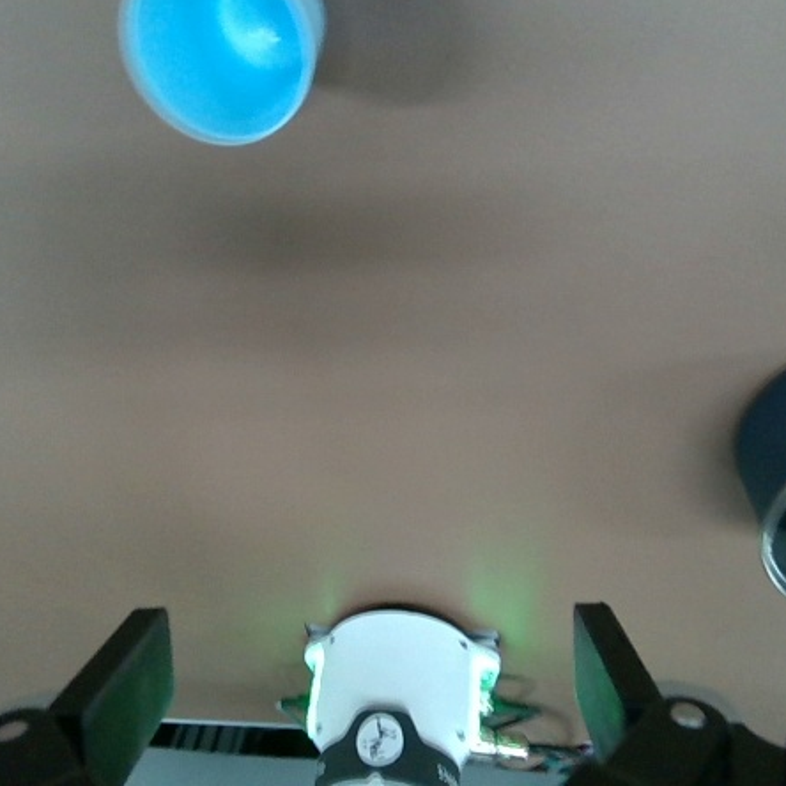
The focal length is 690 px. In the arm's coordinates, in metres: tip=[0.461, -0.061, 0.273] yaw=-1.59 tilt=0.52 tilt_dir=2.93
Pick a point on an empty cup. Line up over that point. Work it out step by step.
Empty cup: pixel (218, 38)
Spot straight below the gripper: (448, 185)
Gap right in the image: about -0.117 m
Gap up in the image: about 0.079 m
Image right, in the arm's axes = (cos(yaw), sin(yaw)) = (cos(-1.59), sin(-1.59)) = (-0.019, -1.000)
Image up, in the arm's axes = (-sin(yaw), cos(yaw)) = (1.000, -0.019)
Move = gap right * image right + gap up * image up = -0.117 * (-0.019, -1.000) + 0.079 * (1.000, -0.019) = (0.081, 0.115) m
New position = tip + move = (0.461, -0.061) + (0.081, 0.115) = (0.542, 0.054) m
Distance to move = sqrt(0.081^2 + 0.115^2) = 0.141 m
Already lined up (within 0.02 m)? 0.141 >= 0.02, so no
